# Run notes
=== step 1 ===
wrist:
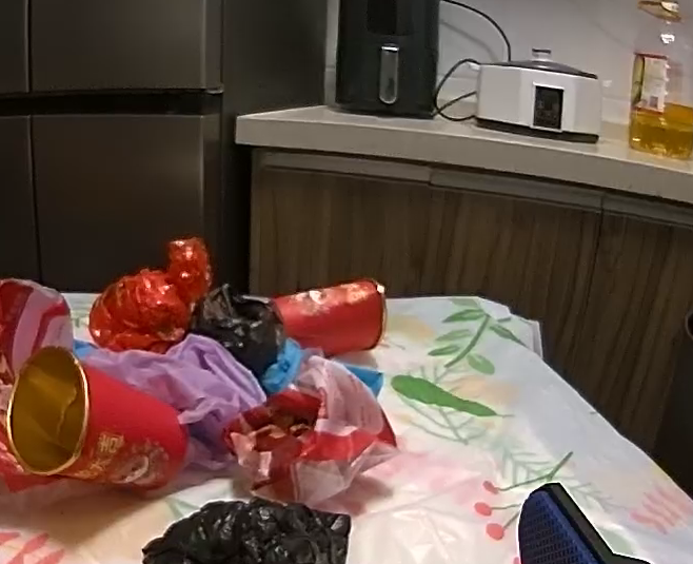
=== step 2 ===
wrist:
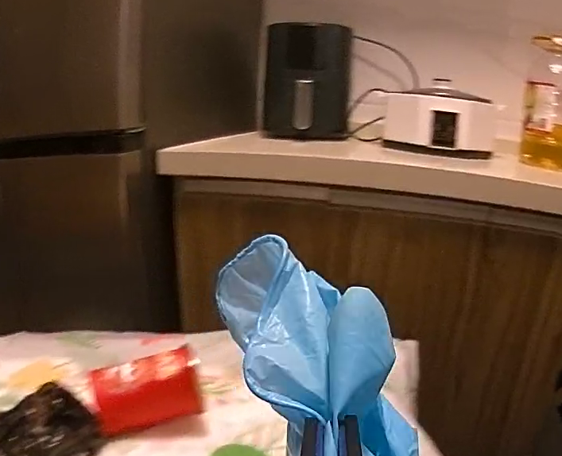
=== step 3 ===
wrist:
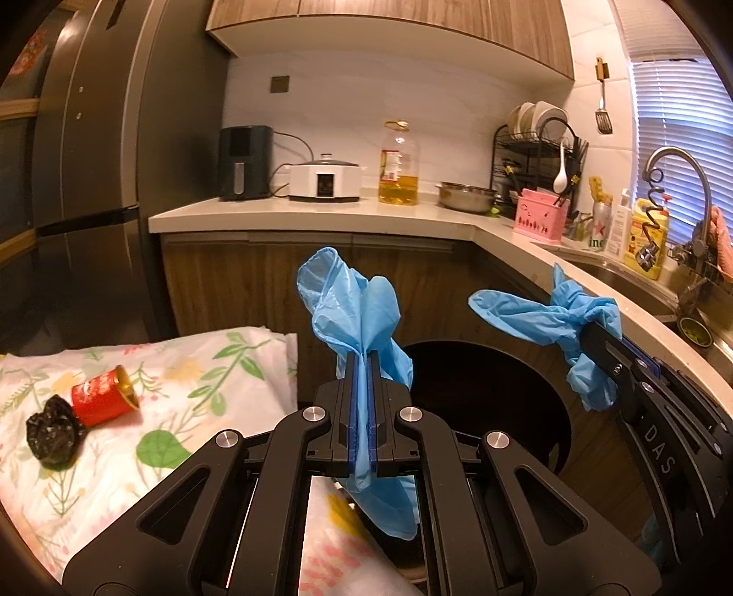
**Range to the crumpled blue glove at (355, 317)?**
5.0in

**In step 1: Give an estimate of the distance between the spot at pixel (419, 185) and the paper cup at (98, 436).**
34.5in

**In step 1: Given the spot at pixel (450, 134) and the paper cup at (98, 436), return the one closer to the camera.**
the paper cup at (98, 436)

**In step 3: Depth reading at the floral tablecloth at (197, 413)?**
11.2in

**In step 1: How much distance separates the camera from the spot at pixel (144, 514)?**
12.8in

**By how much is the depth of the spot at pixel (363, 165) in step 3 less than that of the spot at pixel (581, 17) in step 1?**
9.6in

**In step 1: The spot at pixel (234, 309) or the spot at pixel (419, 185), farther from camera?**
the spot at pixel (419, 185)

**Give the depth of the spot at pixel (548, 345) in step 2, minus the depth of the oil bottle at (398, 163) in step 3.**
-6.1in

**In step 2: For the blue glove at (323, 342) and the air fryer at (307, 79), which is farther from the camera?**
the air fryer

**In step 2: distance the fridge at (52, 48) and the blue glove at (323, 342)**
37.2in

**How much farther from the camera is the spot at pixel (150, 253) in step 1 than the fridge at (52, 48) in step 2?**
10.0in

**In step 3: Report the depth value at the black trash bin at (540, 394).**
10.4in

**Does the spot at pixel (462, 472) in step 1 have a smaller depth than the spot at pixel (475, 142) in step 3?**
yes

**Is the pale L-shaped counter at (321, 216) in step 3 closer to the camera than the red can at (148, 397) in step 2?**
no

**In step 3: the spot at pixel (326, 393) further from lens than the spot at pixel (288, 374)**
no

